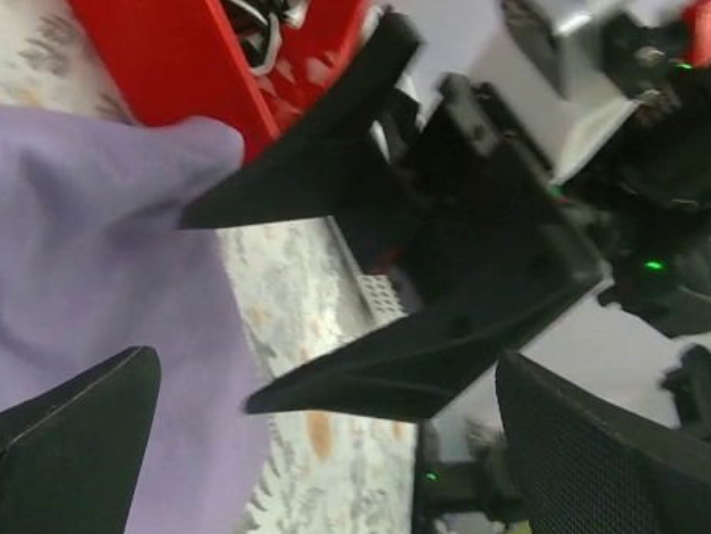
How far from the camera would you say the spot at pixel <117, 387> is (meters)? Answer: approximately 0.119 meters
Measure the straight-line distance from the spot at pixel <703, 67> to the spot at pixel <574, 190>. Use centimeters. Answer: approximately 6.4 centimeters
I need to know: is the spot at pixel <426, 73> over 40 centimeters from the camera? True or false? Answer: true
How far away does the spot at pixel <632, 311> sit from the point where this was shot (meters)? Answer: approximately 0.312 meters
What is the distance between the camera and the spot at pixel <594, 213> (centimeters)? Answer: approximately 27.3 centimeters
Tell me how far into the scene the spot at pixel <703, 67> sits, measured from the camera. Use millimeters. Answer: approximately 222 millimeters
